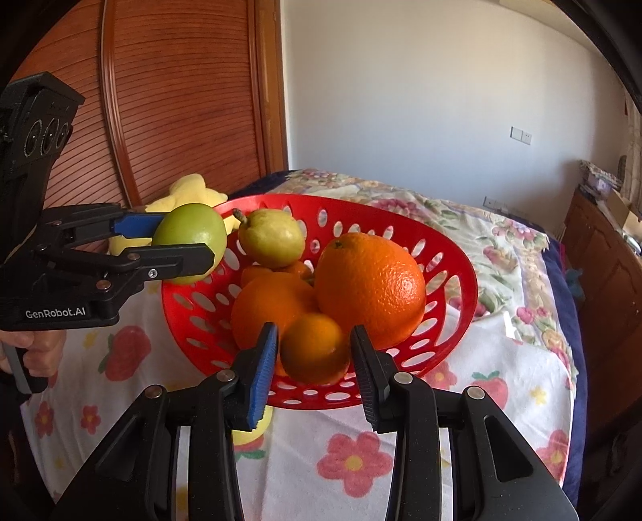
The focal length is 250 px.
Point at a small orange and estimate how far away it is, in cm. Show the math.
Pixel: (315, 350)
Endpoints: (279, 349), (349, 349)
Apparent size = 349 − 279 = 70 px
True size ≈ 3.2 cm
Distance from the camera = focal length × true size ÷ apparent size = 250 × 3.2 ÷ 70 = 11.4 cm
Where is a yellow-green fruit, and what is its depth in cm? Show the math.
Pixel: (271, 236)
Endpoints: (239, 240), (303, 237)
Apparent size = √((303 − 239)² + (240 − 237)²) = 64 px
True size ≈ 6.1 cm
Distance from the camera = focal length × true size ÷ apparent size = 250 × 6.1 ÷ 64 = 23.8 cm
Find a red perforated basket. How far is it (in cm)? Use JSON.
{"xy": [197, 310], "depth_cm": 18.6}
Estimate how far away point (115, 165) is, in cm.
57.5
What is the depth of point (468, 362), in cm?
19.9
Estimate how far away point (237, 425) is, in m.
0.064
